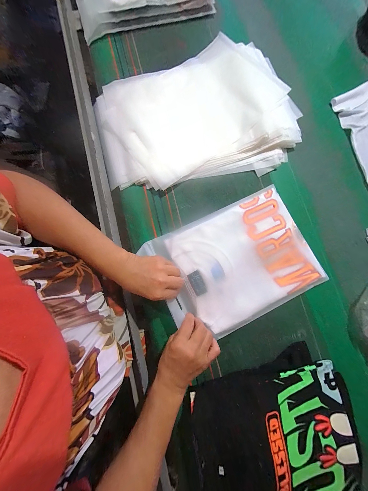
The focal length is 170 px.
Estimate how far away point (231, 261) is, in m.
0.353
